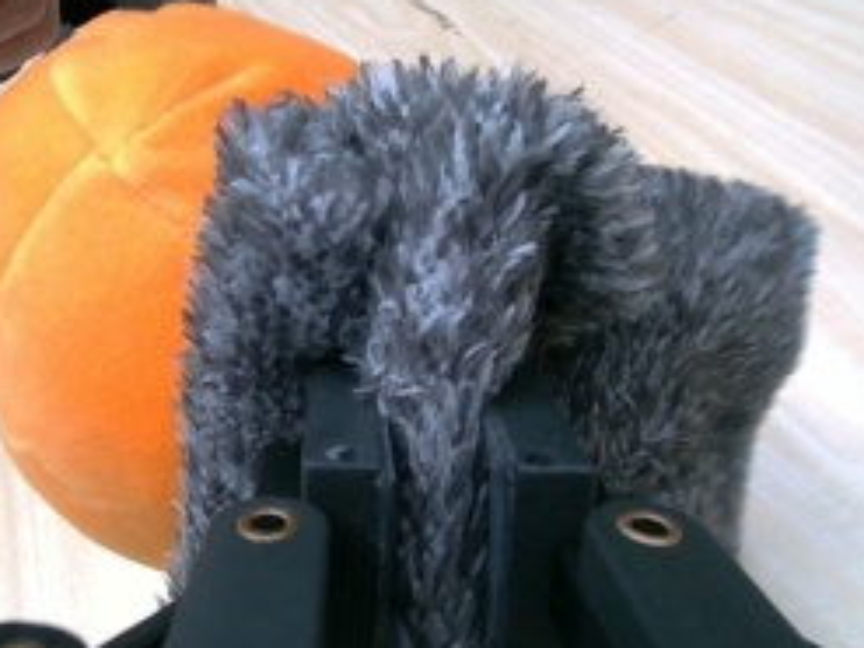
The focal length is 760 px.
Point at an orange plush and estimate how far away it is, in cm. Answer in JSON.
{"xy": [85, 225], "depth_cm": 12.7}
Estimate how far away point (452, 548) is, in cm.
7.9
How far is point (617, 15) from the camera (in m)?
0.331
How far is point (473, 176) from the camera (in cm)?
7.9
